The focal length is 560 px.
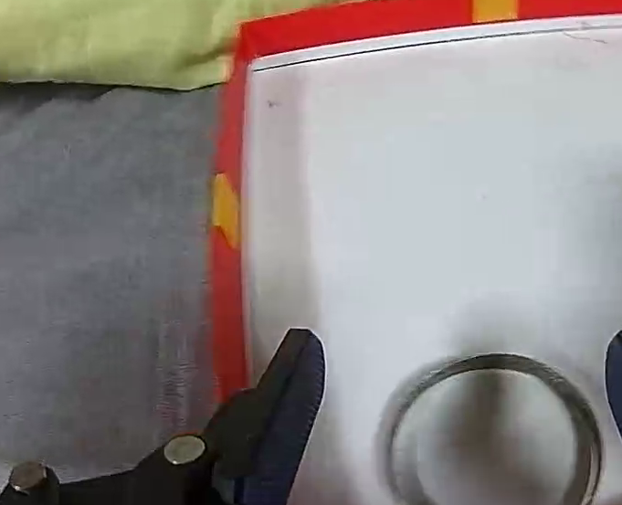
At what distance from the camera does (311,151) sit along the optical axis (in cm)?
24.4

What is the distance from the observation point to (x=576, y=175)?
0.675 feet

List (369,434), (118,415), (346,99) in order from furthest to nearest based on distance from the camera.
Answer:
(346,99), (118,415), (369,434)

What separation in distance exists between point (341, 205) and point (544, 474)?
4.97 inches

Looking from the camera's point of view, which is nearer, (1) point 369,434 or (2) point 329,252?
(1) point 369,434

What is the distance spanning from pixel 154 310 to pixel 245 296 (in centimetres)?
4.1

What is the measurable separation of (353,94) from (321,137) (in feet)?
0.107

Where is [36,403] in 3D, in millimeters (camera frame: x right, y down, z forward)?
(-108, 58, 192)

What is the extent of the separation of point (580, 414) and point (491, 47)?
0.658 ft

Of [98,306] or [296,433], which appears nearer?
[296,433]

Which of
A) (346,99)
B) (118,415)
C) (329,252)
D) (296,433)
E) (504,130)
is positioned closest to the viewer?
(296,433)

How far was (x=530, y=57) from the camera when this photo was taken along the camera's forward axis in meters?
0.261

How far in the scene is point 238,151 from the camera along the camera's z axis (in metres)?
0.238

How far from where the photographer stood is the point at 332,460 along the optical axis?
160 millimetres

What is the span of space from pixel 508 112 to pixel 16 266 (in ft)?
0.785

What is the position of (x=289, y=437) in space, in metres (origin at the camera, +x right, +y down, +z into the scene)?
(-0.005, 0.032, 0.093)

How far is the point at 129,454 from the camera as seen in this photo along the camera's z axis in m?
0.175

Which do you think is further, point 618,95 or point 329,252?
point 618,95

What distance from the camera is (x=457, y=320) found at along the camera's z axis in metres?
0.178

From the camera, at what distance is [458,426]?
157mm

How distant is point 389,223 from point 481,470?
0.323 ft

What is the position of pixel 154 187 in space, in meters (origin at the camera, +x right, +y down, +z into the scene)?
(-0.075, -0.029, 0.257)

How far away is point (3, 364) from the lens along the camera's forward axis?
0.204 m
